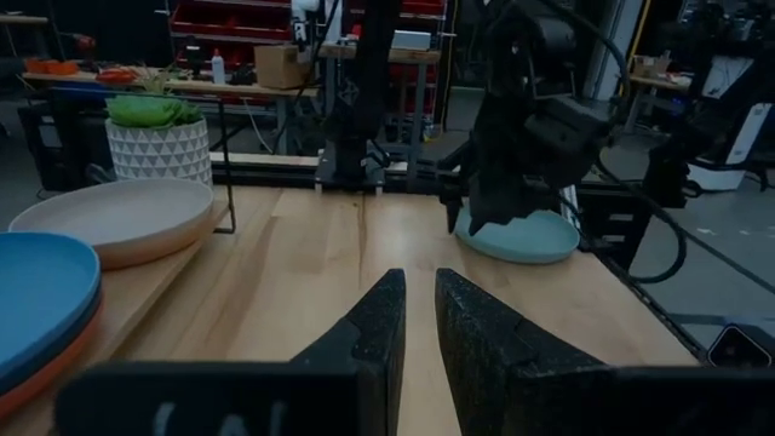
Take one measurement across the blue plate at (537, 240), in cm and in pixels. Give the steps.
Real span ≈ 18.0 cm
Edges: (454, 231), (579, 240)
Apparent span = √((579 - 454)² + (240 - 231)²) = 125 px
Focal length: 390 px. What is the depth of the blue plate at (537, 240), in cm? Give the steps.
Distance from the camera = focal length · real span / apparent span = 390 · 18.0 / 125 = 56.2 cm
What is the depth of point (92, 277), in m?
0.278
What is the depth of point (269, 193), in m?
0.676
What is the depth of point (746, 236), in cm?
284.2
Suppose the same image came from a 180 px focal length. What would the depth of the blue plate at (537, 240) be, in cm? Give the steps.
Distance from the camera = focal length · real span / apparent span = 180 · 18.0 / 125 = 25.9 cm
